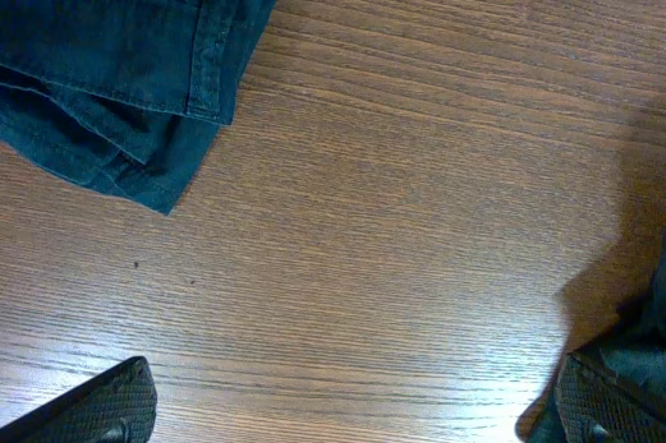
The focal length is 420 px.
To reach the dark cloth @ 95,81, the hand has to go left.
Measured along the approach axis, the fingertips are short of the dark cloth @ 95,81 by 9.8 centimeters.
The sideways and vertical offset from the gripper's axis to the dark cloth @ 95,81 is 10.2 centimeters left and 5.4 centimeters up.
